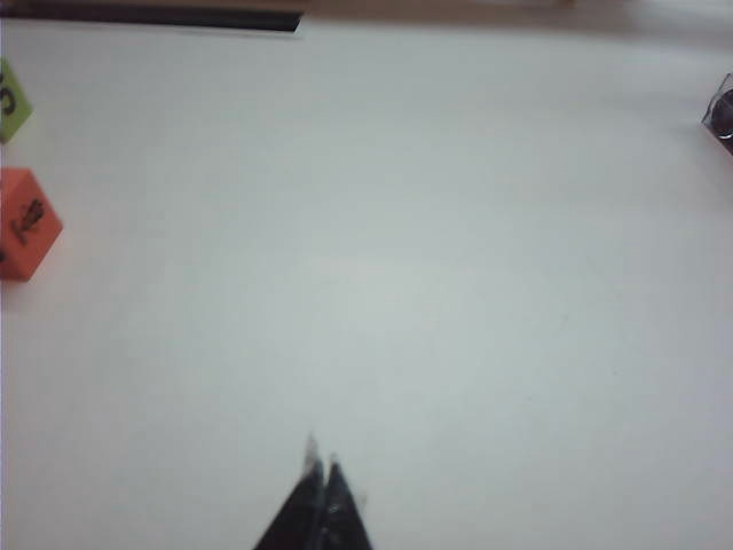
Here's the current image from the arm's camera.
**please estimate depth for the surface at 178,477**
approx. 0.252 metres

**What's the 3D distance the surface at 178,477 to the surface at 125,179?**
approx. 0.255 metres

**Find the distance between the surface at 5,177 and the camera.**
approx. 0.329 metres

